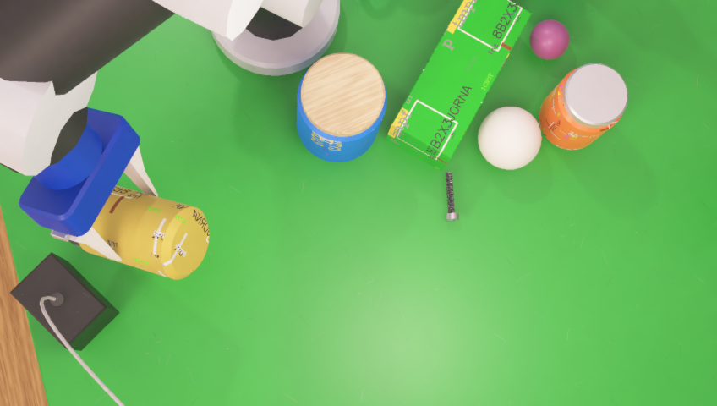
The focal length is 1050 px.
<question>depth of the jar seen at 152,233</question>
<answer>93.4 cm</answer>
<question>is point 169,97 closer than 90 cm to the camera</question>
<answer>no</answer>
<question>Point 467,138 is how far from the camera?</question>
<answer>114.5 cm</answer>
